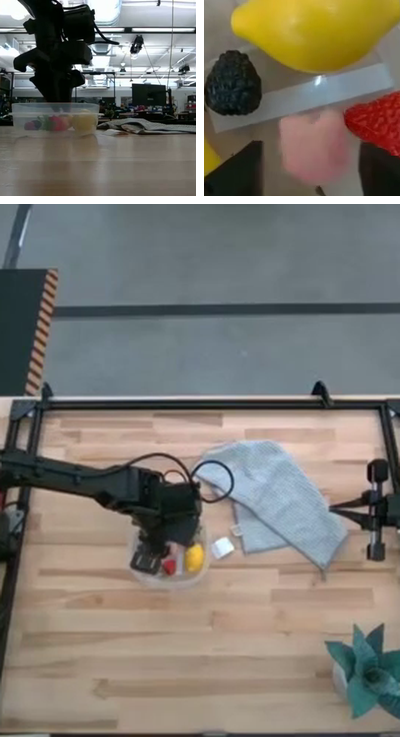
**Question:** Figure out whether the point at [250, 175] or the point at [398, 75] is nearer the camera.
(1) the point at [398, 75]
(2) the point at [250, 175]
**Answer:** (2)

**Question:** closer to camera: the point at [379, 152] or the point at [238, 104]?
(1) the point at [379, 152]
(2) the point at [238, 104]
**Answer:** (1)

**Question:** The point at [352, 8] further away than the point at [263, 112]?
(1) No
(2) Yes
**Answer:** (1)

